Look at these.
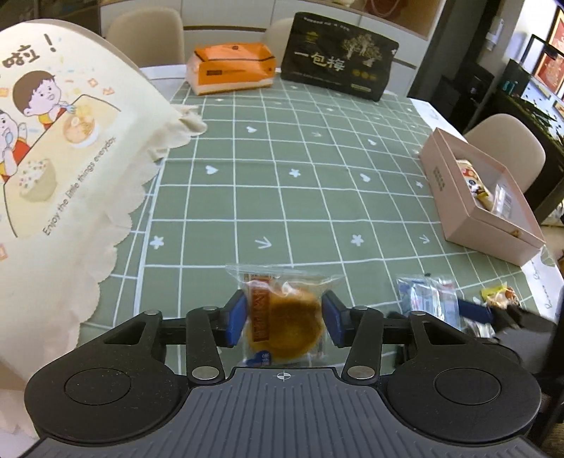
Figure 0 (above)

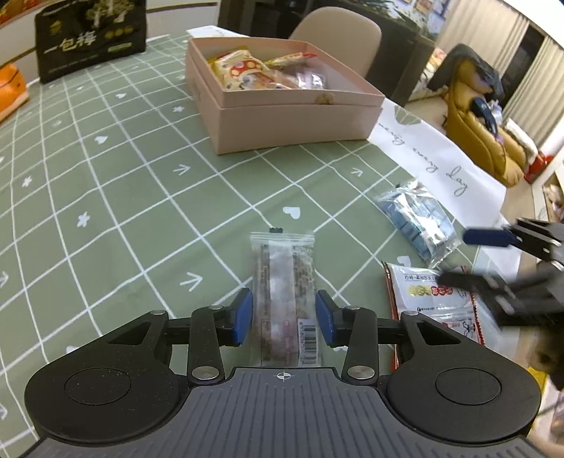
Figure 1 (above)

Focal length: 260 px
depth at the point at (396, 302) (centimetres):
17.5
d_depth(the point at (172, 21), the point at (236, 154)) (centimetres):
63.3
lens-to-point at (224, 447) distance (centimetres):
3.7
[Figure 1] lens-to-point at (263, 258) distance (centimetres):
16.7
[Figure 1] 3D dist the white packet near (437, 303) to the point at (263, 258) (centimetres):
13.9
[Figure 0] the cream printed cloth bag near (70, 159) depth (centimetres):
16.3
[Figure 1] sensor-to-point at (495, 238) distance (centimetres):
18.7
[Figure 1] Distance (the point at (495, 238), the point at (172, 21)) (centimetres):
142.9
